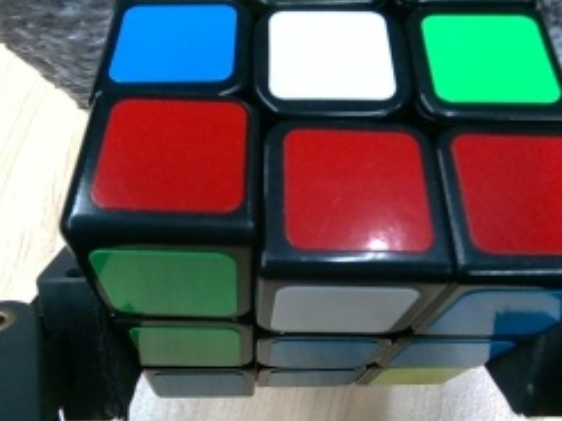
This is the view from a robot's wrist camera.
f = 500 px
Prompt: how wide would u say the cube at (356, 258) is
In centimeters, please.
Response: 2.2 centimeters

